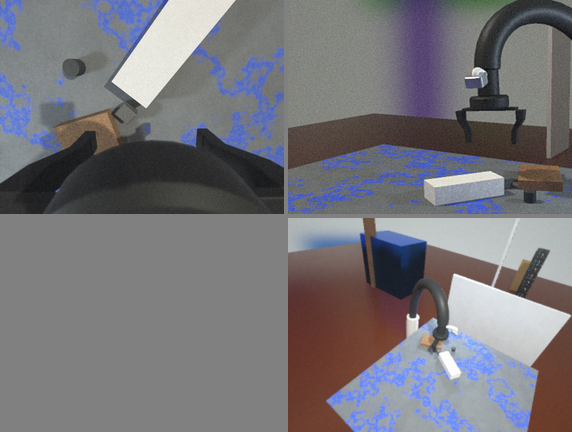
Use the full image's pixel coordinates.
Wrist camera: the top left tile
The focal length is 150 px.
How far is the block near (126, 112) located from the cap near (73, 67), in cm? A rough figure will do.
That's roughly 9 cm.
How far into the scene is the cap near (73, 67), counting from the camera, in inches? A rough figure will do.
About 8 in.
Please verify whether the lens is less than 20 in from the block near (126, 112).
yes
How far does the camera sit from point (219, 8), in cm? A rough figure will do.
Estimated at 16 cm.
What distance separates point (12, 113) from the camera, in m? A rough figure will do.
Looks like 0.25 m.
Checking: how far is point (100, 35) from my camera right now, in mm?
Around 206 mm.
